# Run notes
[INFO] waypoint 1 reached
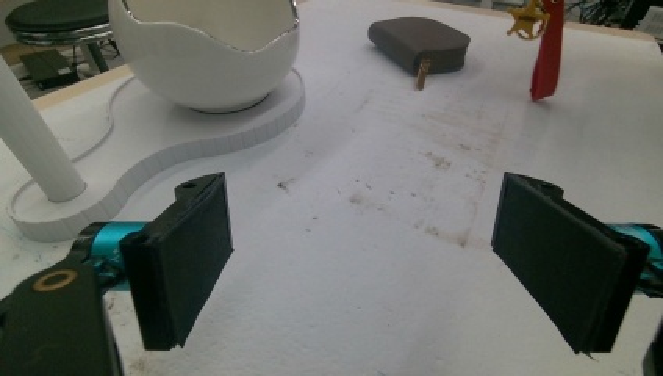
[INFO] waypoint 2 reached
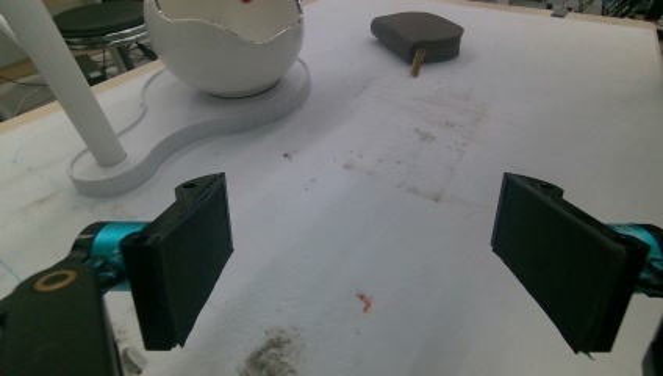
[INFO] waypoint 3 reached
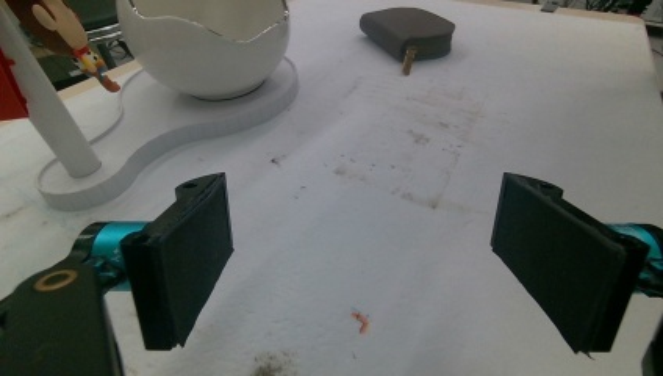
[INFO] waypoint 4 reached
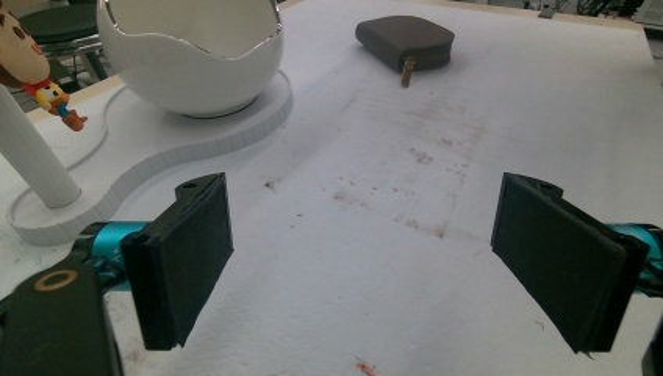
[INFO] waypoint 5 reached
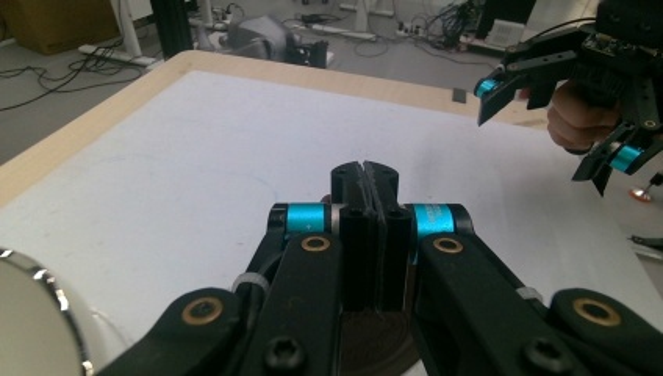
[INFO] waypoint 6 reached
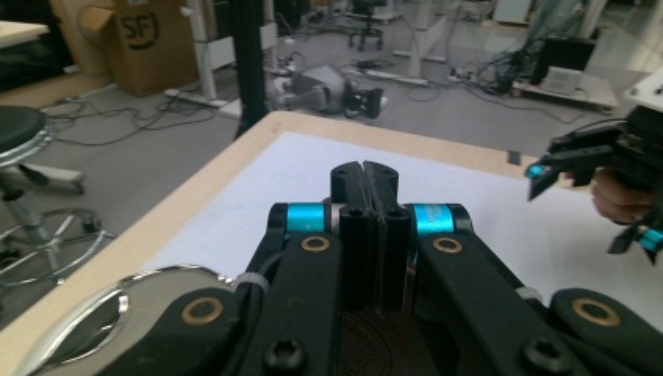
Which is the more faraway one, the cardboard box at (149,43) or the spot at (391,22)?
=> spot at (391,22)
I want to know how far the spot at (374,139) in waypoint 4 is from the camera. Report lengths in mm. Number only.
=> 282
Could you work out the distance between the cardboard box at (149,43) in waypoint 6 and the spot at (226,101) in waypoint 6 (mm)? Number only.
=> 596
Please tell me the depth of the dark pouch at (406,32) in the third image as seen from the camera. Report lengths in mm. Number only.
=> 377
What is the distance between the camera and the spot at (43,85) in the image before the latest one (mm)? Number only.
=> 1644
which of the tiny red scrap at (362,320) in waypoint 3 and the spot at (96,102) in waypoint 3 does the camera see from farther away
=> spot at (96,102) in waypoint 3
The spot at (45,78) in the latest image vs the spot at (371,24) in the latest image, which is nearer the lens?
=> spot at (45,78) in the latest image
